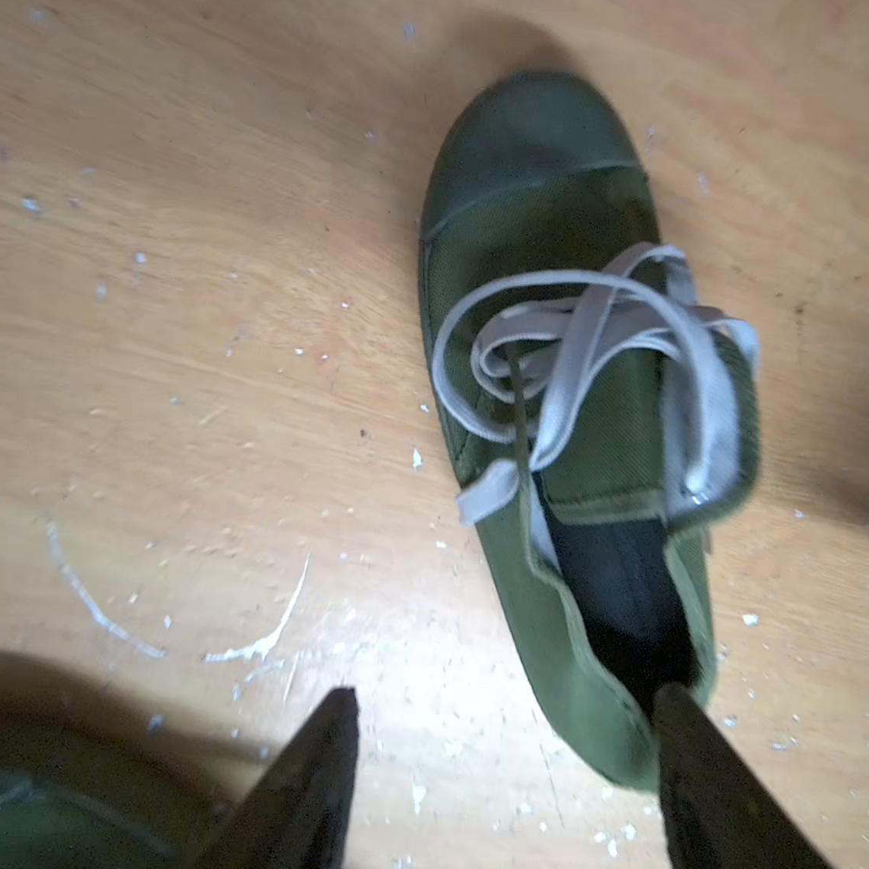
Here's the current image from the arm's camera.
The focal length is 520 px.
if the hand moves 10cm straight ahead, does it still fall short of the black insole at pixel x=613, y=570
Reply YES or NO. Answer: NO
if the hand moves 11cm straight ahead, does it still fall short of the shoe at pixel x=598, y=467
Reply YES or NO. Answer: NO
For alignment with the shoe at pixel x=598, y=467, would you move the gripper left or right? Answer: Right
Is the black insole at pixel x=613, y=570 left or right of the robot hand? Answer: Right
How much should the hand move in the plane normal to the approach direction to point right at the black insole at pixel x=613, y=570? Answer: 4.4cm to the right and 4.2cm down
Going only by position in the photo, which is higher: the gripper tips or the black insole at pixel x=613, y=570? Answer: The black insole at pixel x=613, y=570
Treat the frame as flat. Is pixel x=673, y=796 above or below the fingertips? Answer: Below
